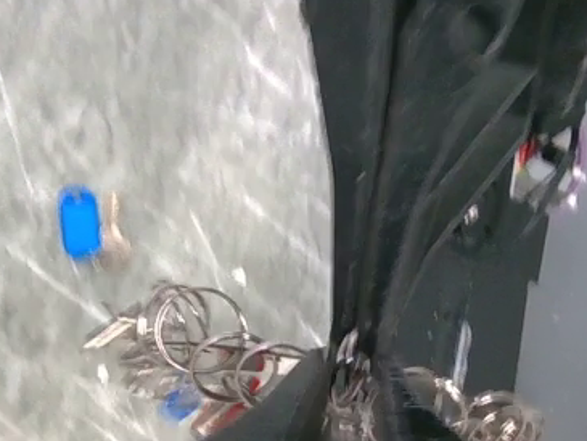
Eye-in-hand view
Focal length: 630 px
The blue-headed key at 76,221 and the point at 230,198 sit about 10.1 cm from each other.
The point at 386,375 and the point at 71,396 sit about 31.3 cm from each other.
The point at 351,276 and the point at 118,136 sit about 34.4 cm from each other.
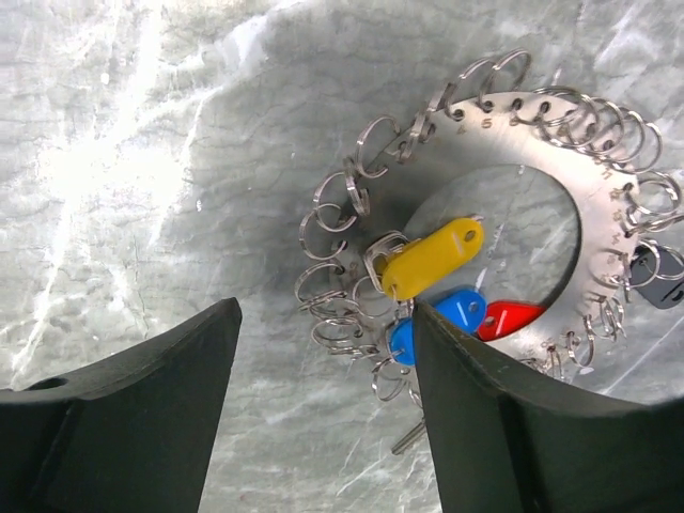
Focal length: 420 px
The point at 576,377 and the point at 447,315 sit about 10.4 cm from each other.
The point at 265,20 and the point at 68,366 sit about 16.3 cm from each other.
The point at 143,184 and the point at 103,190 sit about 1.5 cm from each other.
